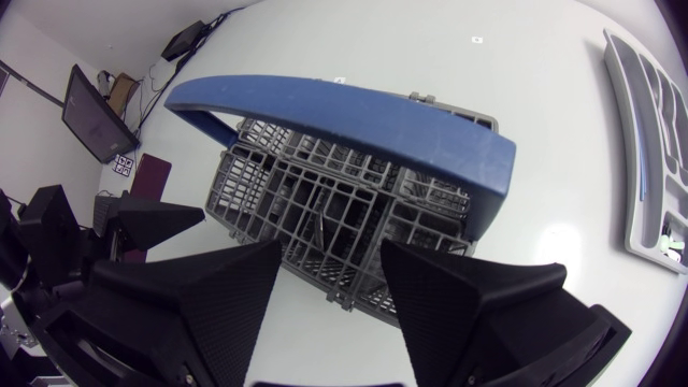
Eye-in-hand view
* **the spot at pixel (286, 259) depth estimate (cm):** 16.6
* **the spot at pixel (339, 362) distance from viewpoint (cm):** 22.9
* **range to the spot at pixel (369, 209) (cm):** 15.4
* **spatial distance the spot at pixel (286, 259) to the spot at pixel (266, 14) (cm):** 66.5
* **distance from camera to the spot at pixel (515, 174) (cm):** 22.0
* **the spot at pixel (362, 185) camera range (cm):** 15.9
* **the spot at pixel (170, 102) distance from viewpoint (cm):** 12.6
